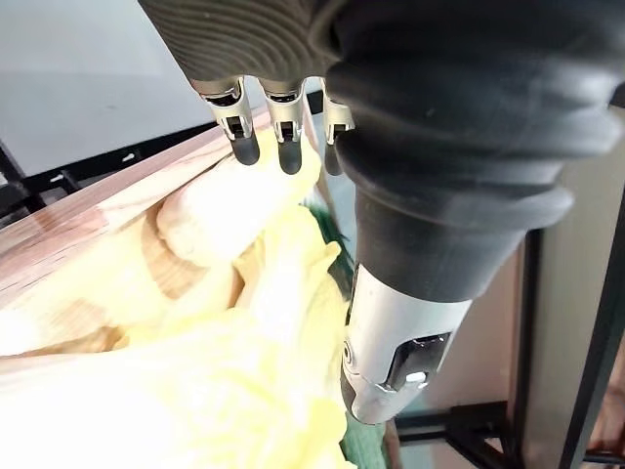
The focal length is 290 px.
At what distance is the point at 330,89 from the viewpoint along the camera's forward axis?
0.061 m

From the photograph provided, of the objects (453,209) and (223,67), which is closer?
(453,209)

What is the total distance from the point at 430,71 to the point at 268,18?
3.9 cm

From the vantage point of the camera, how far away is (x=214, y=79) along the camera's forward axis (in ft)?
0.327

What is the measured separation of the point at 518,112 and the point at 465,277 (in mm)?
40

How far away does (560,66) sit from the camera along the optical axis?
1.71 inches

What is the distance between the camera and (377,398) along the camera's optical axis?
10.9 centimetres

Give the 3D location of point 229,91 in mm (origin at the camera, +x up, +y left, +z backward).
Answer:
(65, 40, -128)

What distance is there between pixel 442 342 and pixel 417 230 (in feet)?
0.144

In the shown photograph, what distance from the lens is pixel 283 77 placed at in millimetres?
88

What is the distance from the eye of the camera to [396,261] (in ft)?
0.247

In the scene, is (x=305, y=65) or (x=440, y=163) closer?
(x=440, y=163)

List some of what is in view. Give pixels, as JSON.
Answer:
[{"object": "cabbage", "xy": [244, 321]}]

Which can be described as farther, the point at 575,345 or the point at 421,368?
the point at 575,345

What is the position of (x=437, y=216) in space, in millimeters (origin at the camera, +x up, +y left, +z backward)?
(6, -24, -61)

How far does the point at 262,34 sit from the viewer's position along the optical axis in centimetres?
7.0

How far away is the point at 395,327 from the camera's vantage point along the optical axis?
0.289 feet
